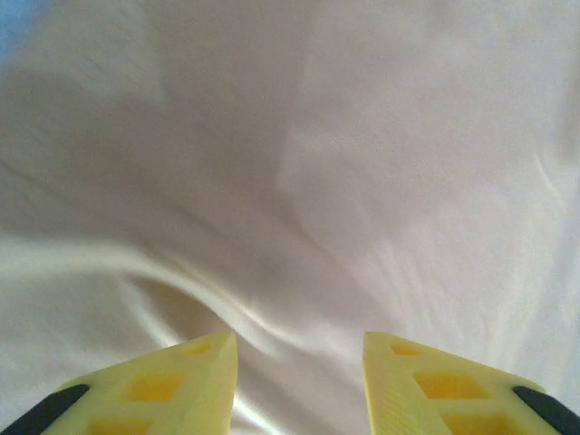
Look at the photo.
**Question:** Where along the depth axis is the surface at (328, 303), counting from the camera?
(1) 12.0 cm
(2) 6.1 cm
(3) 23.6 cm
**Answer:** 1

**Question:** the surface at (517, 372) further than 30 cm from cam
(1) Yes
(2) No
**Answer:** 2

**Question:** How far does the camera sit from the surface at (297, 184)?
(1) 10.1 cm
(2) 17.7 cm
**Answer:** 1

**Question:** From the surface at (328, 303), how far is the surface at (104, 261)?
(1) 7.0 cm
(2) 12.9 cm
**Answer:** 1

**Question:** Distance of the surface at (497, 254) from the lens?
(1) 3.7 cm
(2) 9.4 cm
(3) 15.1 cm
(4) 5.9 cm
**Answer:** 3

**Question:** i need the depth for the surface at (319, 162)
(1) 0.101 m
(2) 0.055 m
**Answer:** 1

